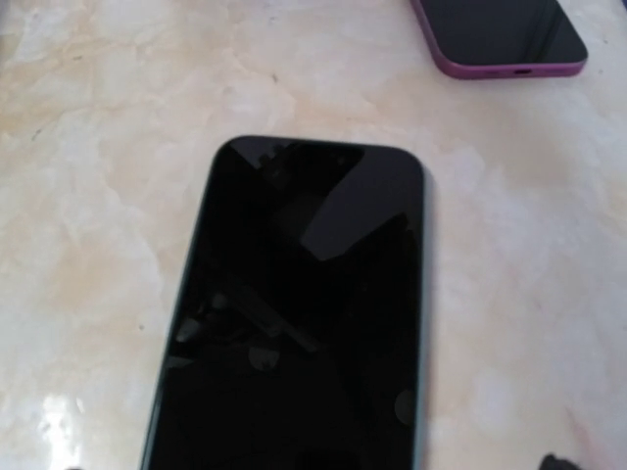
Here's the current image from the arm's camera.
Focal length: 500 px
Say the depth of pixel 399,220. About 15.3 centimetres from the camera.
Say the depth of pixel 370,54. About 20.2 centimetres from the camera.
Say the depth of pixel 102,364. About 14.0 centimetres from the camera.
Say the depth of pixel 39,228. About 16.3 centimetres from the camera.
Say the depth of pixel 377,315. About 13.9 centimetres from the camera.
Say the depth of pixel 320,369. About 13.2 centimetres from the camera.
